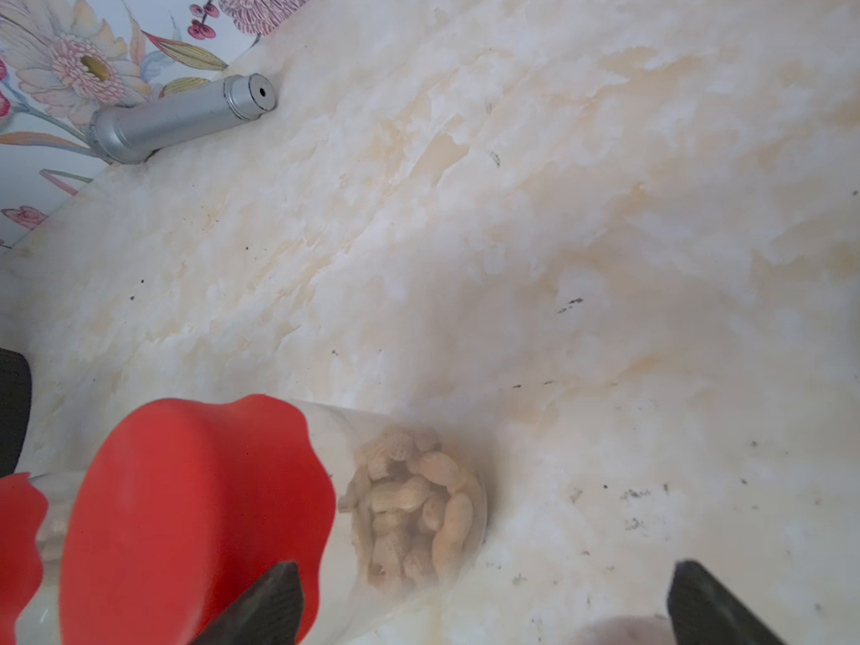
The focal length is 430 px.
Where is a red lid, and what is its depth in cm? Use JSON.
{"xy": [207, 500], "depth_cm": 9.1}
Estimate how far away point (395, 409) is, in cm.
23.5
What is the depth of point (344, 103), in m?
0.310
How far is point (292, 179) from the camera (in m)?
0.320
